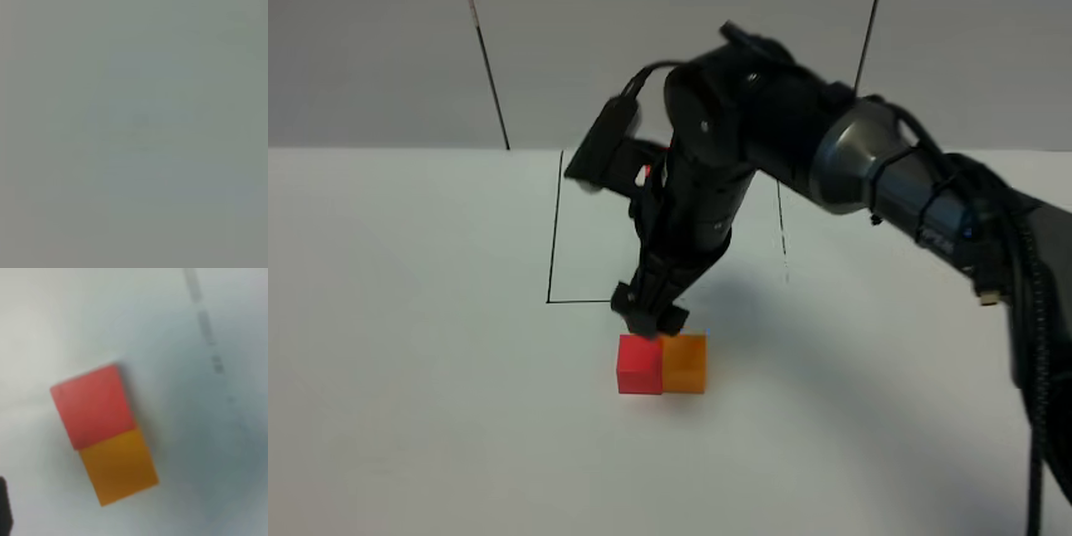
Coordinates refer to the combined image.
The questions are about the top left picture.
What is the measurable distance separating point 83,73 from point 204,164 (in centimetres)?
10.3

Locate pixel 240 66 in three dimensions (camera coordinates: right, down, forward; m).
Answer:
(0.074, -0.047, 0.330)

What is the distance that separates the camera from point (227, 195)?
28.3 cm

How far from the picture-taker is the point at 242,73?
0.327m

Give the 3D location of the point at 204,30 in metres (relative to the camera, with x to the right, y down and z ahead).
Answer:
(0.051, -0.075, 0.345)

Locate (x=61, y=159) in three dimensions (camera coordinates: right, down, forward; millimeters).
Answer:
(-43, 15, 297)

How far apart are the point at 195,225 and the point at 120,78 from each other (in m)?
0.111

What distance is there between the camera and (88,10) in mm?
357

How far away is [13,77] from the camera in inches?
12.93

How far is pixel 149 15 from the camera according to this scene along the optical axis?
13.93 inches

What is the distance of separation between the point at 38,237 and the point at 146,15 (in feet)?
0.572

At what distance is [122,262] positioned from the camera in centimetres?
26.6

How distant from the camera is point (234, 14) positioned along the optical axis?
0.352 meters

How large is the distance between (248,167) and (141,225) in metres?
0.073

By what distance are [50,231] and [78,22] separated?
0.154 meters

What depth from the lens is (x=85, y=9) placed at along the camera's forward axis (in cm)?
35.8

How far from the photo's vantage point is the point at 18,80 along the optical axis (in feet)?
1.073

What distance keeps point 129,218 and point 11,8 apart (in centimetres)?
18.4
